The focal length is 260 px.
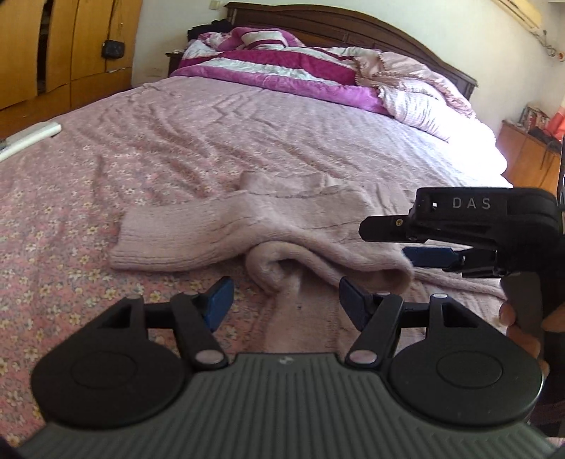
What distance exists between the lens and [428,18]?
4.662 ft

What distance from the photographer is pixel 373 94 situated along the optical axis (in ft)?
3.454

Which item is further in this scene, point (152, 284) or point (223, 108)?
point (223, 108)

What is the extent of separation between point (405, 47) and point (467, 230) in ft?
7.073

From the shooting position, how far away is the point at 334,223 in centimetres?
23.0

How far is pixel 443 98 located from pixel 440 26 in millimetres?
1030

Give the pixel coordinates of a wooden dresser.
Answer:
(530, 159)

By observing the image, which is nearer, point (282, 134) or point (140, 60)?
point (282, 134)

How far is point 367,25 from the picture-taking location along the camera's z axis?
1538 mm

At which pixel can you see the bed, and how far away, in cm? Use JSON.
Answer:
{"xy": [247, 134], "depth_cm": 46.3}

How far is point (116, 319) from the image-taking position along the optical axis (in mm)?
73

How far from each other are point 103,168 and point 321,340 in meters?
0.302

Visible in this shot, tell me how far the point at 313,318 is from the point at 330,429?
0.126m

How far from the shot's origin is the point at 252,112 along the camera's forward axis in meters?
0.642

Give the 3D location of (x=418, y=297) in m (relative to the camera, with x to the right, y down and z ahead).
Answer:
(0.113, 0.069, 0.196)

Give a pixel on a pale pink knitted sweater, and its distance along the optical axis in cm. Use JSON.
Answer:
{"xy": [283, 226], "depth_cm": 17.7}

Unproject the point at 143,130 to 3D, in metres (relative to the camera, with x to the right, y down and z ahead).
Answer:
(-0.243, -0.147, 0.384)

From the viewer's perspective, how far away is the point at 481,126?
110.9 cm

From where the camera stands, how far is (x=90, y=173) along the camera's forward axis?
24.7cm

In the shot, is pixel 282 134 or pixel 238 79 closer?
pixel 282 134
